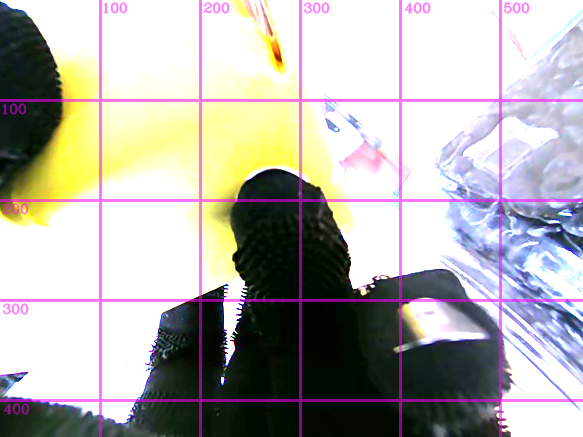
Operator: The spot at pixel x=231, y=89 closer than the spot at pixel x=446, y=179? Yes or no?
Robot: Yes.
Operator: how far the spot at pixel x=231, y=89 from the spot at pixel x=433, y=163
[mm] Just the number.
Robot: 67
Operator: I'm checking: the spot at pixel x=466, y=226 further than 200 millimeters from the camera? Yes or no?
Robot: No.
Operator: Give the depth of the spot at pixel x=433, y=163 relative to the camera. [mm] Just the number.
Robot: 119
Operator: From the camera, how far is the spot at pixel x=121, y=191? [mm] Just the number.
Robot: 85
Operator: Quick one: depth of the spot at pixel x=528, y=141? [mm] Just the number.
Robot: 102
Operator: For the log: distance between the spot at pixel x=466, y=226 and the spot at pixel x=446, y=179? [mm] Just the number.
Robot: 15
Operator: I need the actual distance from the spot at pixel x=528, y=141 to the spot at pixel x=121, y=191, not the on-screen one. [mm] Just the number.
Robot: 102
